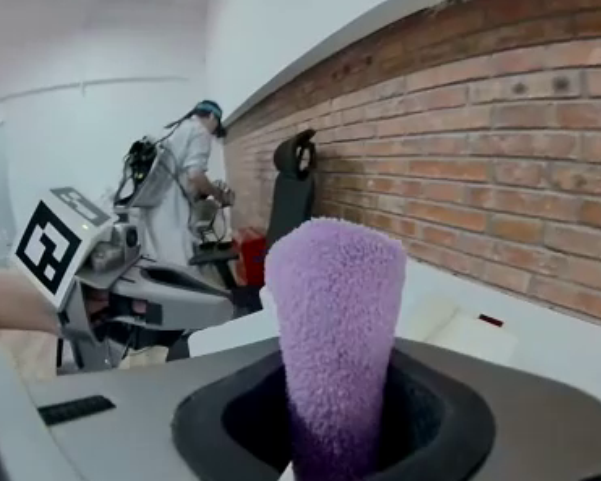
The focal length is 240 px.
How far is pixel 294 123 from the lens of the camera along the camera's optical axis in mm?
1160

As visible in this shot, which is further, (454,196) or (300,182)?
(300,182)

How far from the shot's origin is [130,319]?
0.188 metres

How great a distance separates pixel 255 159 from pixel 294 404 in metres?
1.884

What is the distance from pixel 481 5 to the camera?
11.70 inches

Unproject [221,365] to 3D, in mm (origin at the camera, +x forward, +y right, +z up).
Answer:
(73, -25, -39)

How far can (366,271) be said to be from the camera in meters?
0.067

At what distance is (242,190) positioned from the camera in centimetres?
228.8

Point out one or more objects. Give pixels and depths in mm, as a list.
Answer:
- cloth (339, 302): 65 mm

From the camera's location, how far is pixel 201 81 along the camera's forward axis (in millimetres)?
2641

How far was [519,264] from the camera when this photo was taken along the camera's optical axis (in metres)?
0.406

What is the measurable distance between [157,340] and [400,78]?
0.763 metres

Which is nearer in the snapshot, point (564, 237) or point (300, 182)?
point (564, 237)

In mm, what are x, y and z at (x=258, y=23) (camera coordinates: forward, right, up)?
(987, -260, 1102)

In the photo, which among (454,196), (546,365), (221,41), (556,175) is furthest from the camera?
(221,41)

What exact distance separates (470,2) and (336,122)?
1.970ft

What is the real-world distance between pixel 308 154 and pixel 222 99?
142.5 cm

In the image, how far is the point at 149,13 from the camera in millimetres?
2087
